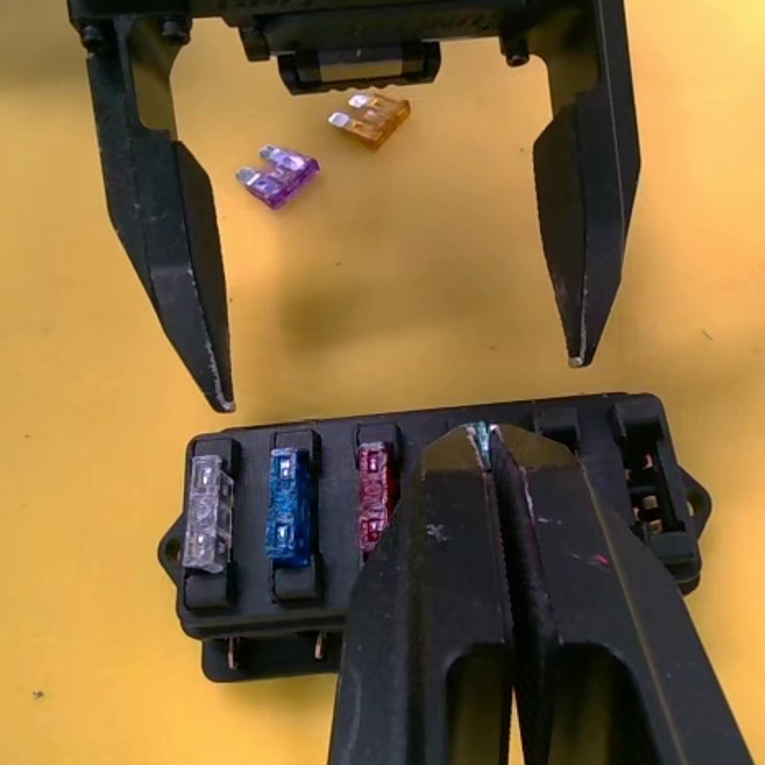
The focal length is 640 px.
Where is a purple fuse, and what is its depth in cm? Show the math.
Location: (286, 171)
Endpoints: (253, 194), (298, 153)
Apparent size = sqrt((298 - 253)^2 + (194 - 153)^2) = 61 px
True size ≈ 1.7 cm
Distance from the camera = focal length * true size / apparent size = 640 * 1.7 / 61 = 17.8 cm
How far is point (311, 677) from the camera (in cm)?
12.7
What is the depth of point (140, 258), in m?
0.120
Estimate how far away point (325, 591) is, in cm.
11.0
